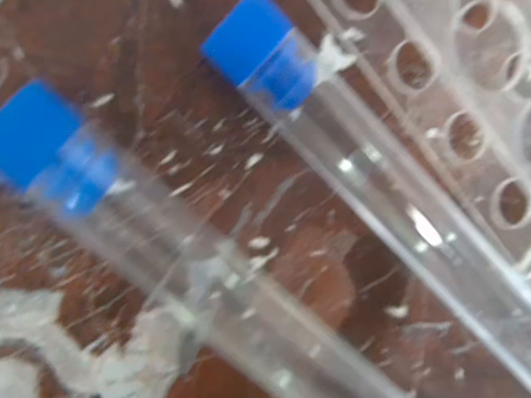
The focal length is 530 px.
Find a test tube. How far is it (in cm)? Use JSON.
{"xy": [257, 49], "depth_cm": 9.9}
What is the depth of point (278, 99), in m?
0.10
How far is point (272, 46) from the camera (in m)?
0.10
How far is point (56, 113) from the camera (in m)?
0.09
